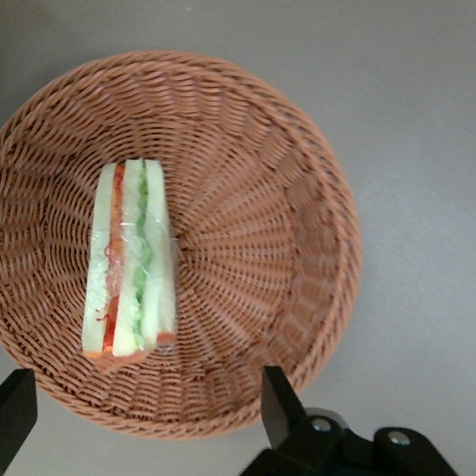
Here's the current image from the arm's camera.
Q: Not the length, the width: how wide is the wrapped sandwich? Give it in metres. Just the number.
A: 0.057
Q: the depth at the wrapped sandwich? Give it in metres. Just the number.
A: 0.245
